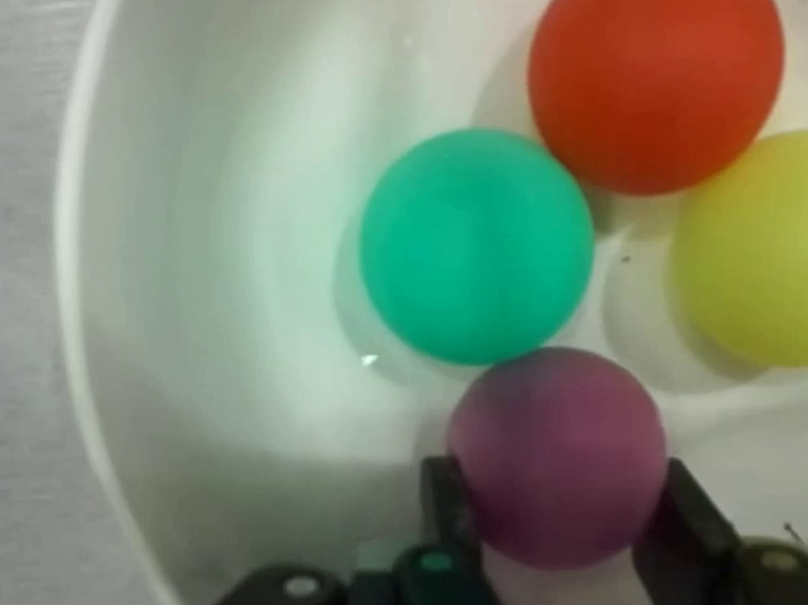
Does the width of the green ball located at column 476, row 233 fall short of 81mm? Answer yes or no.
Yes.
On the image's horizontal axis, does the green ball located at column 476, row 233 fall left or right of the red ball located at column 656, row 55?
left
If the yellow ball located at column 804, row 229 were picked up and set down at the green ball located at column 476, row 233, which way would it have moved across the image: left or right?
left
